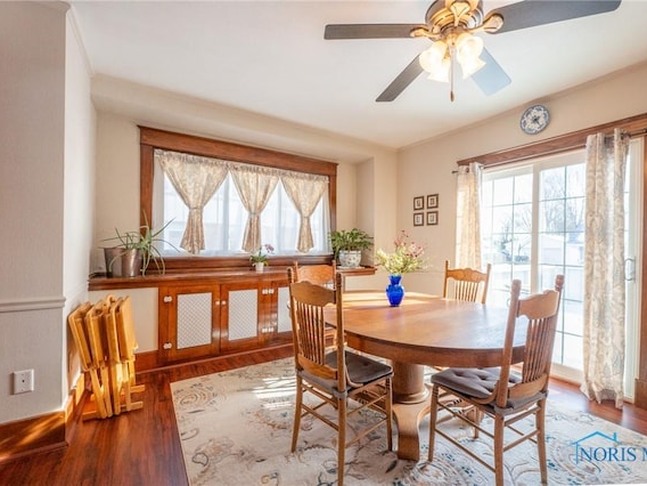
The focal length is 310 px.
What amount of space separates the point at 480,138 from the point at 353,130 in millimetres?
1493

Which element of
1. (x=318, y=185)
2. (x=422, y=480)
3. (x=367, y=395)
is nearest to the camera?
(x=422, y=480)

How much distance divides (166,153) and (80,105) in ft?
3.55

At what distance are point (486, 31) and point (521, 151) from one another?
80.6 inches

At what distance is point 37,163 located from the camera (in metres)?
1.86

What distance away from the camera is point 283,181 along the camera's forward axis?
13.8 ft

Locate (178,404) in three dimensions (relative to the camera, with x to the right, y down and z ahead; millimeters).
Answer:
(-1097, 1222, 2385)

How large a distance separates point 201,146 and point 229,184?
0.52 metres

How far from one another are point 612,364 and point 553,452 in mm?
1103

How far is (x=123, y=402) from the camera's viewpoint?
2.30 metres

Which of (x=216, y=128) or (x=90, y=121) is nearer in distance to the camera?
(x=90, y=121)

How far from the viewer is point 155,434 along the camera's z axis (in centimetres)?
202

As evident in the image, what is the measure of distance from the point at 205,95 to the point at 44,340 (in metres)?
2.37

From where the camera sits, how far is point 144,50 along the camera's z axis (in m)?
2.35

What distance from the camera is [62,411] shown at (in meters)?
1.92

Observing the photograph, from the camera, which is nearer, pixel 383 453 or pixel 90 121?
pixel 383 453

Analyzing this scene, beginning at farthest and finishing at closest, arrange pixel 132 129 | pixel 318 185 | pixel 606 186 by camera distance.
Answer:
pixel 318 185 > pixel 132 129 > pixel 606 186

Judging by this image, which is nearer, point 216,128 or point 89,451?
point 89,451

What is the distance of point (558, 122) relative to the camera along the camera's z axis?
2.82 m

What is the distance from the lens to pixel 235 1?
6.03ft

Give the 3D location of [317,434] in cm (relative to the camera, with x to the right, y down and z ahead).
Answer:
(-4, 123, 200)

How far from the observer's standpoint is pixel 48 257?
6.21 feet

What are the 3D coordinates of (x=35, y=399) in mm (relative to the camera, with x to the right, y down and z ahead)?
(-1691, 923, 1877)
